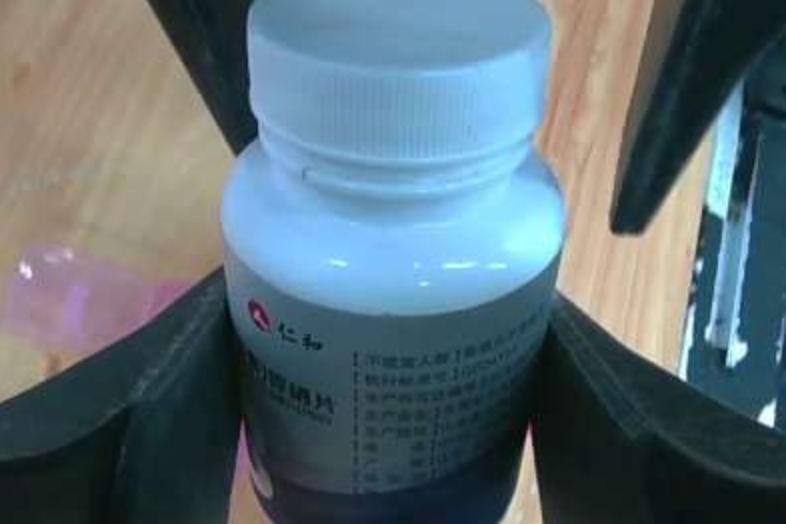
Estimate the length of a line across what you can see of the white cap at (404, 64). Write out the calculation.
Actual size ≈ 3.5 cm
Edges: (251, 64), (547, 64)
Size in pixels = 547 − 251 = 296 px
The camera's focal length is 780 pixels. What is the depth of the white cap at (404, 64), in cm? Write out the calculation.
Distance from the camera = focal length × actual size / size in pixels = 780 × 3.5 / 296 = 9.2 cm
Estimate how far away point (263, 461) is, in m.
0.121
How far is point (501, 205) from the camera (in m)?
0.099
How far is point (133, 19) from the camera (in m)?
0.293
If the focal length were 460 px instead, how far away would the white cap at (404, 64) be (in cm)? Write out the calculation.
Distance from the camera = focal length × actual size / size in pixels = 460 × 3.5 / 296 = 5.4 cm
